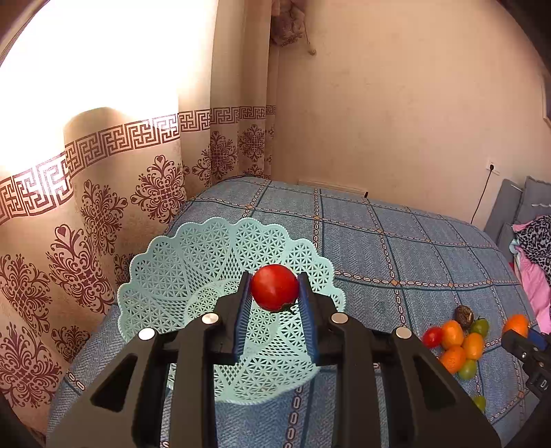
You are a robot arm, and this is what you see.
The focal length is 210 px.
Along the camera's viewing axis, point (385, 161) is 104 cm out.
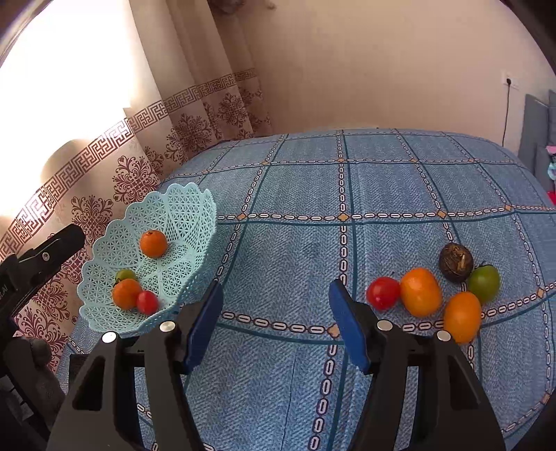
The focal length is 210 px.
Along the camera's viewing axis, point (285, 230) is 25 cm out.
